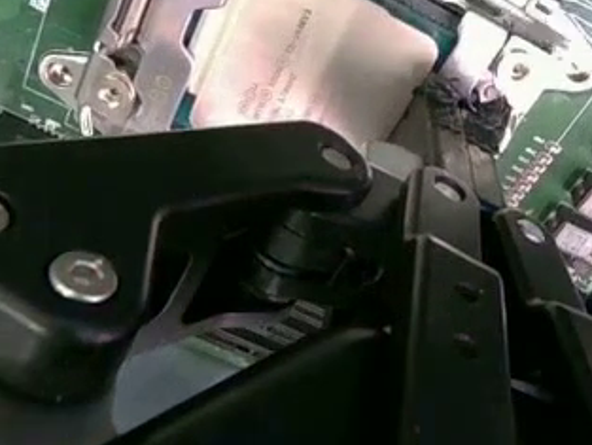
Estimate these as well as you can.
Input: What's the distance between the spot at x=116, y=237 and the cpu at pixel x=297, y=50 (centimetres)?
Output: approximately 7.6 centimetres
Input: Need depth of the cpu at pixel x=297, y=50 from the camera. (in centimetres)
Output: approximately 14.5 centimetres
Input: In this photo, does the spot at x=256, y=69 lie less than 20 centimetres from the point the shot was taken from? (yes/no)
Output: yes
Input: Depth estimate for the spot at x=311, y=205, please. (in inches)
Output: approximately 4.2 inches
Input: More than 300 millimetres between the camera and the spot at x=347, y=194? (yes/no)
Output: no
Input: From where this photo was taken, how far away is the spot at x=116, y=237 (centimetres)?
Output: approximately 8.0 centimetres
